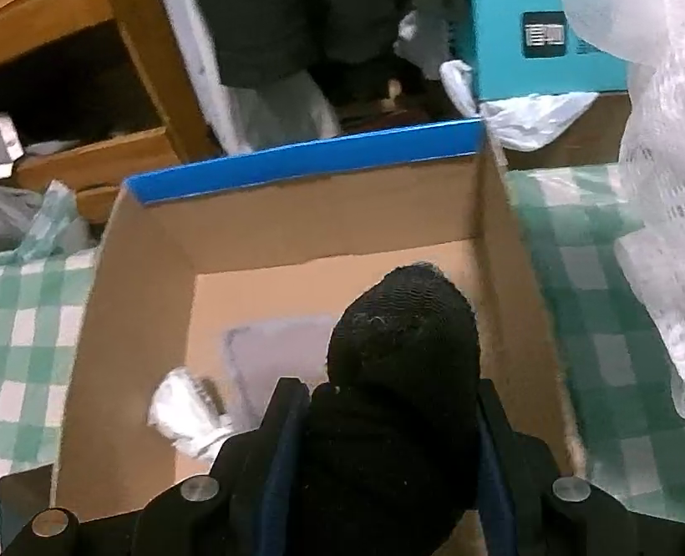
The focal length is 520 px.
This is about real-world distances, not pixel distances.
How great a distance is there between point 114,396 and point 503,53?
1.548 ft

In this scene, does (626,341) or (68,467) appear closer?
(68,467)

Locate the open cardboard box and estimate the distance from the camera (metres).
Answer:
(134, 299), 0.300 metres

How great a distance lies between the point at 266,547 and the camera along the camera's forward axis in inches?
2.85

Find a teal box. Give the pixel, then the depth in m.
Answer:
(519, 48), 0.473 m

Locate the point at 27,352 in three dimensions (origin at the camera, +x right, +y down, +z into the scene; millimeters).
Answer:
(-281, 68, 390)

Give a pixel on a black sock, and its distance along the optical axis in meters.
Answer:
[393,432], 0.099 meters

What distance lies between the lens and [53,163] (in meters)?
0.80

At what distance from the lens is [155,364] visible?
0.31m

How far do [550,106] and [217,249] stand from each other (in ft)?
1.25

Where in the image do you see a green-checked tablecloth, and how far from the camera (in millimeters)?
(602,332), 294 millimeters

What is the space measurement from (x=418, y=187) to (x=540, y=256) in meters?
0.10

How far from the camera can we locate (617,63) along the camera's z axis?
47.4 centimetres

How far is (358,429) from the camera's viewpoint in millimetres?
101

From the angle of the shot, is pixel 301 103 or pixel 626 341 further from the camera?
pixel 301 103

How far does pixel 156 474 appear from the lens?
0.945ft

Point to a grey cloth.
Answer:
(272, 366)

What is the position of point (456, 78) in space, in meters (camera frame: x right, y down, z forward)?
(0.121, -0.215, 0.515)

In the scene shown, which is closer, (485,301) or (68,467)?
(68,467)

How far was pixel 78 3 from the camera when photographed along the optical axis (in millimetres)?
547

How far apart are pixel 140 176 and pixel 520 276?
22.9cm

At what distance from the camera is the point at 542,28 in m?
0.46
